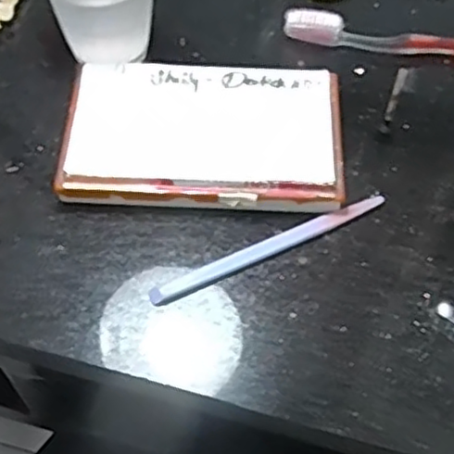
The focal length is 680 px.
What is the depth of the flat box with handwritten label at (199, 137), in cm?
39.2
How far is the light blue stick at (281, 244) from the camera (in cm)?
36.6
